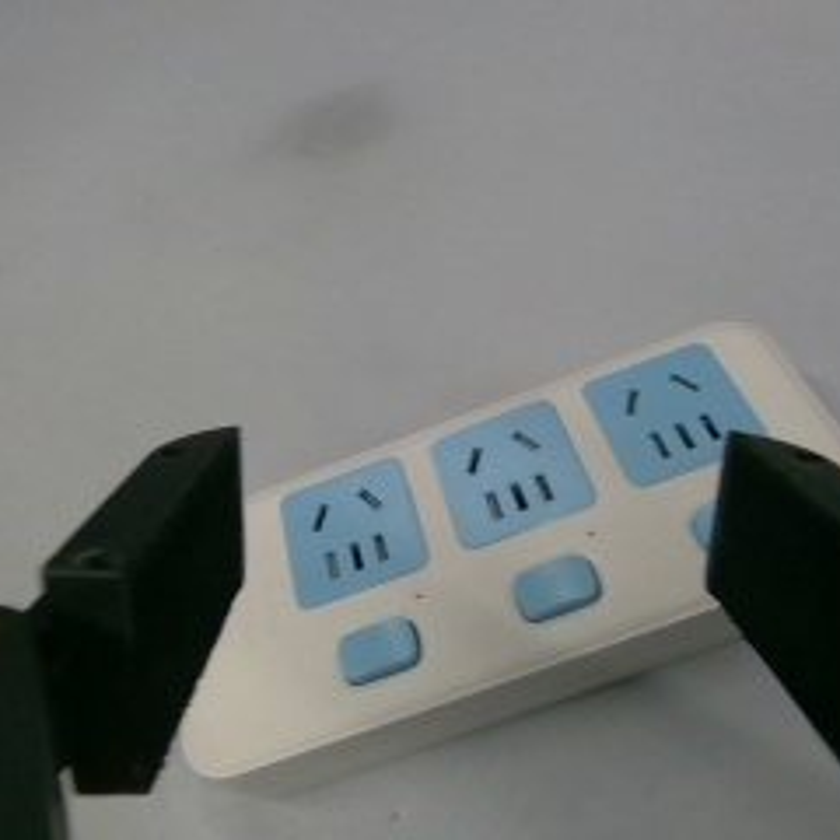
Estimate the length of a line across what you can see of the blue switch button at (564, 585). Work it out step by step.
Real size ≈ 1.8 cm
Edges: (516, 601), (596, 575)
Size in the image = √((596 − 516)² + (601 − 575)²) = 84 px
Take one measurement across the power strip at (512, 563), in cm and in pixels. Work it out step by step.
Real size ≈ 7.2 cm
Edges: (461, 420), (562, 699)
Size in the image = √((562 − 461)² + (699 − 420)²) = 297 px
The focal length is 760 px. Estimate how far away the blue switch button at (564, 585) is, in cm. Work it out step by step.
Depth = focal length × real size ÷ size in the image = 760 × 1.8 ÷ 84 = 16.3 cm
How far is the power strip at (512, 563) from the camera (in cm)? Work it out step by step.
Depth = focal length × real size ÷ size in the image = 760 × 7.2 ÷ 297 = 18.4 cm
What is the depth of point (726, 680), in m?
0.175
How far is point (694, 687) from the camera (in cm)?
17.6
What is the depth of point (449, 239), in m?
0.284
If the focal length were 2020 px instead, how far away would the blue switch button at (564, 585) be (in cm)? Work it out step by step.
Depth = focal length × real size ÷ size in the image = 2020 × 1.8 ÷ 84 = 43.3 cm
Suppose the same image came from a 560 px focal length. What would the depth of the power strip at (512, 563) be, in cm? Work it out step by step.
Depth = focal length × real size ÷ size in the image = 560 × 7.2 ÷ 297 = 13.6 cm
